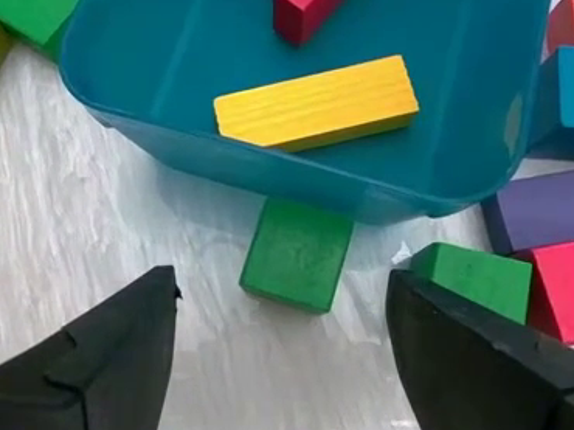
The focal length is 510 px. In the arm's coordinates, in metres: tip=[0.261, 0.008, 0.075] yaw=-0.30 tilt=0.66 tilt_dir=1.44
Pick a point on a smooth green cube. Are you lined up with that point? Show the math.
Smooth green cube: pixel (300, 252)
Going straight down, the gripper lands at: (293, 321)
Error right in the image ≈ 0.003 m
Error up in the image ≈ 0.020 m
Image right, in the arm's axes = (cos(yaw), sin(yaw)) = (cos(-0.30), sin(-0.30)) = (0.955, -0.296)
Image up, in the arm's axes = (-sin(yaw), cos(yaw)) = (0.296, 0.955)
Move = error right * image right + error up * image up = 0.003 * (0.955, -0.296) + 0.020 * (0.296, 0.955) = (0.009, 0.018) m
New position = tip + move = (0.261, 0.008) + (0.009, 0.018) = (0.270, 0.026) m
Length of the move = sqrt(0.009^2 + 0.018^2) = 0.02012 m
Lined up (within 0.02 m)? 0.02012 >= 0.02, so no
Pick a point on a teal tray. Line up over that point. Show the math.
Teal tray: pixel (190, 55)
Going straight down, the gripper lands at: (293, 321)
Error right in the image ≈ -0.040 m
Error up in the image ≈ 0.109 m
Image right, in the arm's axes = (cos(yaw), sin(yaw)) = (cos(-0.30), sin(-0.30)) = (0.955, -0.296)
Image up, in the arm's axes = (-sin(yaw), cos(yaw)) = (0.296, 0.955)
Move = error right * image right + error up * image up = -0.040 * (0.955, -0.296) + 0.109 * (0.296, 0.955) = (-0.006, 0.116) m
New position = tip + move = (0.261, 0.008) + (-0.006, 0.116) = (0.255, 0.124) m
Length of the move = sqrt((-0.006)^2 + 0.116^2) = 0.116 m
Lined up to begin with (within 0.02 m)? 0.116 >= 0.02, so no
